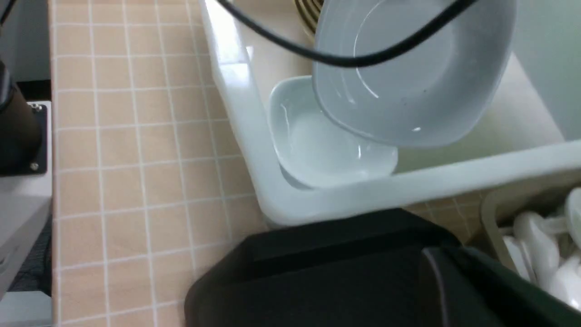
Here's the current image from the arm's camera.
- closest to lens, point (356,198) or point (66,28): point (356,198)
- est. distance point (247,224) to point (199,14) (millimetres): 292
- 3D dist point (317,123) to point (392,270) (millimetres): 174
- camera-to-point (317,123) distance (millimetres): 414
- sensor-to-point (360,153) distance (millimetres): 397
